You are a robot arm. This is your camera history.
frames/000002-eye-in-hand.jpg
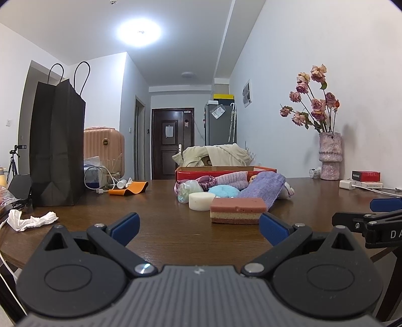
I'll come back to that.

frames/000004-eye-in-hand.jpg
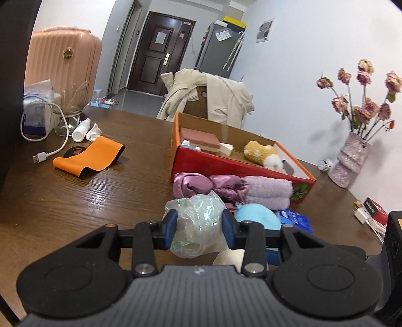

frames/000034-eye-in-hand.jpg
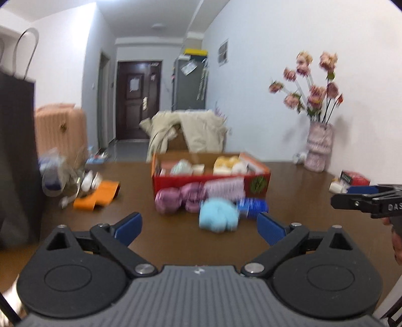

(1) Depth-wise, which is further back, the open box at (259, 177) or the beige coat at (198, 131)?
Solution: The beige coat
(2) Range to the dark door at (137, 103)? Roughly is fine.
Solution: 15 ft
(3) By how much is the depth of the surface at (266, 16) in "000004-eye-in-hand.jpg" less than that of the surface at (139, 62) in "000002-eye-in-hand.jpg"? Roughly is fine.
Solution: 5 ft
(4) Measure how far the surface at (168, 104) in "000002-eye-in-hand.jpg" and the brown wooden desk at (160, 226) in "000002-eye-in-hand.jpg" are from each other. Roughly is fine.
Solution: 17 ft
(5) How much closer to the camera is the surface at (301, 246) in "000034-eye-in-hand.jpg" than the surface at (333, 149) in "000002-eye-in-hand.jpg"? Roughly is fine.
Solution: 2 ft
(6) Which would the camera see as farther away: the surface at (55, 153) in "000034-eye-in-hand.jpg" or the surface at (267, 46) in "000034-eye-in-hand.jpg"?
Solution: The surface at (267, 46) in "000034-eye-in-hand.jpg"
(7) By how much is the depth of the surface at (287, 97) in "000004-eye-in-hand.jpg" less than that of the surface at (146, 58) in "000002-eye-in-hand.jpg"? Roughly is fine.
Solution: 6 ft
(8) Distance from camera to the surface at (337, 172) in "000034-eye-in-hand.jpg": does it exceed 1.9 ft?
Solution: Yes
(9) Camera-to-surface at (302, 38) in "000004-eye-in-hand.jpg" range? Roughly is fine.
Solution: 4 ft
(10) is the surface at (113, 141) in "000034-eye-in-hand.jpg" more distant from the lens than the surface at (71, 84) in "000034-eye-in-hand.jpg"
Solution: Yes
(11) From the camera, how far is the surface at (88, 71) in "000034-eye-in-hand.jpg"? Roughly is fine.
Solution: 8 ft
